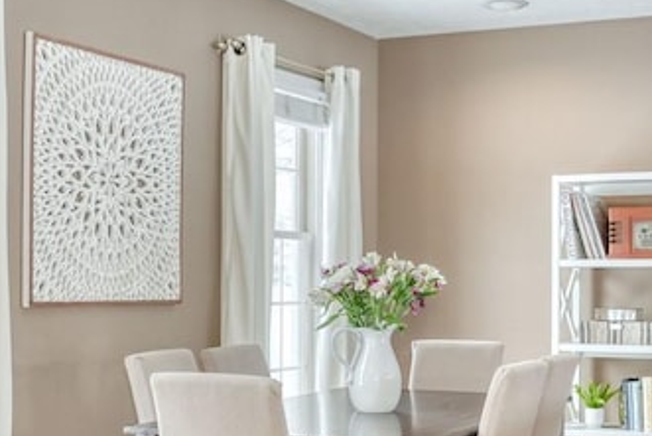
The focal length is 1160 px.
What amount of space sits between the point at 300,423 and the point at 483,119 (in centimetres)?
312

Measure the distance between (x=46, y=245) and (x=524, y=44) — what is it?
3098 millimetres

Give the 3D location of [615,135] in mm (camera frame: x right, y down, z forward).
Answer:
(1487, -423, 5972)

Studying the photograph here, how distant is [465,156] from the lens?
20.8 ft

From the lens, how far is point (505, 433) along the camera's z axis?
329 cm

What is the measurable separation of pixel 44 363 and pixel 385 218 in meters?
2.81

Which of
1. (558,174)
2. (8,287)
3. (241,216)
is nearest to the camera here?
(8,287)

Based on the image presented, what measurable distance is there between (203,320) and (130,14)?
51.6 inches

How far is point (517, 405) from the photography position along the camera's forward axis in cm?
332

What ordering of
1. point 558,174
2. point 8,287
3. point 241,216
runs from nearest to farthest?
point 8,287 < point 241,216 < point 558,174

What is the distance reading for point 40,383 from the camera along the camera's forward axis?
4084 millimetres

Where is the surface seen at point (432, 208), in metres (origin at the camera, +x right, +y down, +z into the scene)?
(0.59, -0.05, 6.40)

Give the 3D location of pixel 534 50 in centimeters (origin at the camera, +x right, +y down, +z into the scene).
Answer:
(110, -88, 619)

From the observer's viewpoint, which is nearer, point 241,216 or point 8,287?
point 8,287

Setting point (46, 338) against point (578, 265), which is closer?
point (46, 338)

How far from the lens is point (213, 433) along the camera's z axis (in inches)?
117

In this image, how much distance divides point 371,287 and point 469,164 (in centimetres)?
257

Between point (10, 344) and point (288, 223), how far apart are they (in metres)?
2.14

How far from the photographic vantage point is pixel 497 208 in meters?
6.23

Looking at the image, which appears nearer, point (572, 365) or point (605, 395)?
point (572, 365)

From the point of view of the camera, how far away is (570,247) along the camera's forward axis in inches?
221

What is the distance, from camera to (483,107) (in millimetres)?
6301

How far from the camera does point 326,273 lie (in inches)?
157
